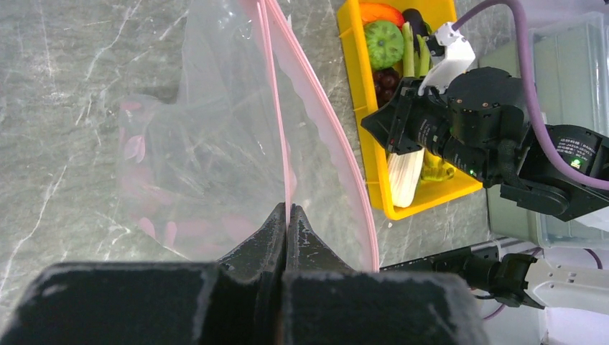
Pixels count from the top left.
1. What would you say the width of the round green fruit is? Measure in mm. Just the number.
57
